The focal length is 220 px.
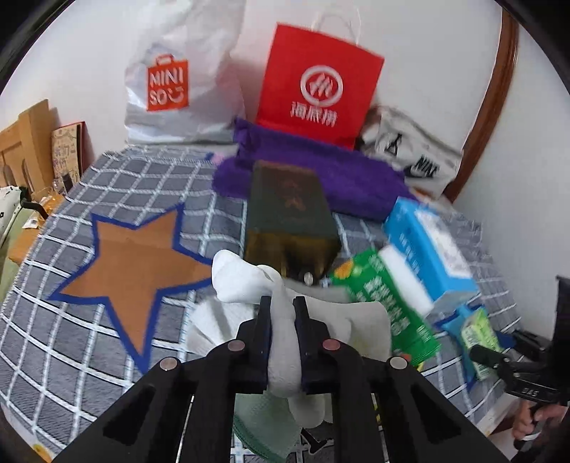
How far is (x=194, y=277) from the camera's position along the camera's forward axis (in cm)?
18.8

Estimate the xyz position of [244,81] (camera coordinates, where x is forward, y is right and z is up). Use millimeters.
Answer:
(406, -87, 397)

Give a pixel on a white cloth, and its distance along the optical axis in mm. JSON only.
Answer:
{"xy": [246, 278], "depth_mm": 127}

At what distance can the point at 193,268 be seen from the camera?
0.195 metres

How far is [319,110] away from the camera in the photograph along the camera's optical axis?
14.97 inches

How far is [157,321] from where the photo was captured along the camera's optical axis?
151 mm

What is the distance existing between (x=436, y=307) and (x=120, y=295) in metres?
0.334

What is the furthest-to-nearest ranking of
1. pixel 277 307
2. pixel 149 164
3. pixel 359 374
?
pixel 149 164, pixel 277 307, pixel 359 374

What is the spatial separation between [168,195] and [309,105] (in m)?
0.323

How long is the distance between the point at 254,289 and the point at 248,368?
57mm

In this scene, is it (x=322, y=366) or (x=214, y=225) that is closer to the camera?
(x=322, y=366)

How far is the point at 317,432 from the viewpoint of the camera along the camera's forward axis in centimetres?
12.0

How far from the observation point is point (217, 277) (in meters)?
0.137

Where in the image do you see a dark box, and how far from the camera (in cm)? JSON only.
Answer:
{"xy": [289, 210], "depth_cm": 18.5}

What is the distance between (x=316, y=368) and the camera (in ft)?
0.229

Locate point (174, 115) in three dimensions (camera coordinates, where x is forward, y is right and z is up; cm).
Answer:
(29.6, -18.5, 22.8)

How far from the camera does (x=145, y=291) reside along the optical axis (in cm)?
16.4

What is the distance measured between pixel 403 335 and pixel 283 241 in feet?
0.433

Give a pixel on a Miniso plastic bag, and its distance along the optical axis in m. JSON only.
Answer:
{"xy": [178, 78], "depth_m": 0.243}

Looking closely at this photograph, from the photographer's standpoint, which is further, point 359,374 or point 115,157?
point 115,157
